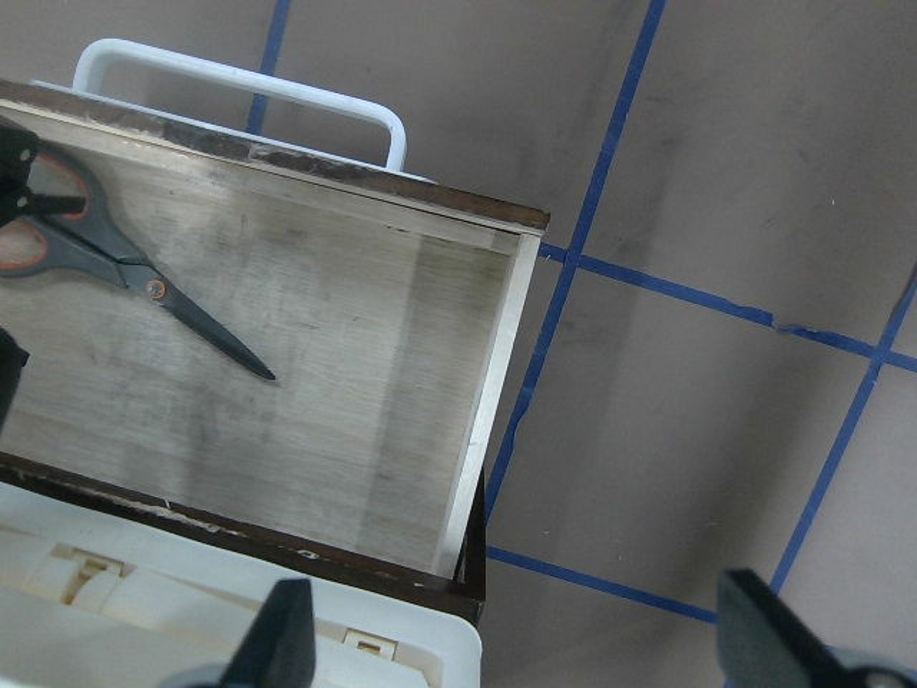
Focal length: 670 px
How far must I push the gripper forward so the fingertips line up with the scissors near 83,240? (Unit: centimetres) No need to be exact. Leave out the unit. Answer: 21
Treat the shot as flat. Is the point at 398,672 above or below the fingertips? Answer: below
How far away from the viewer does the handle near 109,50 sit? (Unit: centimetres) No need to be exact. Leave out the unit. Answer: 32
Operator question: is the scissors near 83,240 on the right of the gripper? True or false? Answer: false
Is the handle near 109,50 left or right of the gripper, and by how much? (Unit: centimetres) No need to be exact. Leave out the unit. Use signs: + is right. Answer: -18
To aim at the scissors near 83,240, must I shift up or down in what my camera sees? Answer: up
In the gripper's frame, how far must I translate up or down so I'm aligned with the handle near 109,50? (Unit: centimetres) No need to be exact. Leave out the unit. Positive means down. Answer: -18
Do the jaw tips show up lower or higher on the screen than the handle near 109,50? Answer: lower
